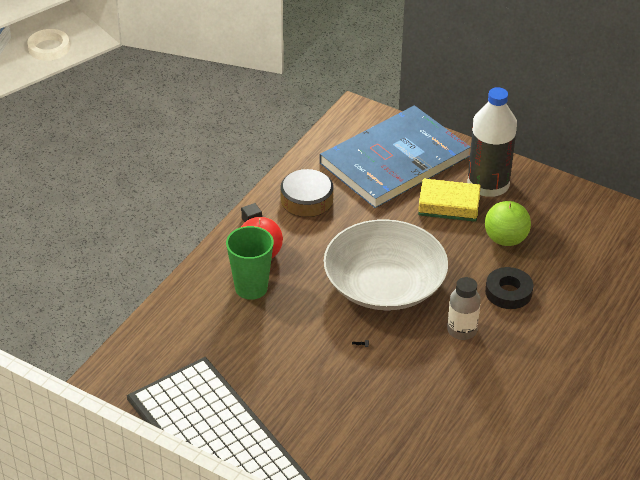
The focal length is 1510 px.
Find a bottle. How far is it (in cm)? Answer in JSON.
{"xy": [464, 309], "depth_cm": 217.2}
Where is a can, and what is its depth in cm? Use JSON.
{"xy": [306, 193], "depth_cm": 239.7}
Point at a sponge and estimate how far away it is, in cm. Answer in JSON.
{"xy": [449, 200], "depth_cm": 239.7}
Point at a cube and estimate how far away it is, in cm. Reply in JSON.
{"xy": [250, 212], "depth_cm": 237.9}
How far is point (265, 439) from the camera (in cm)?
205.6
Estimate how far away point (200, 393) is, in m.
2.117
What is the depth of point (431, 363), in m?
2.182
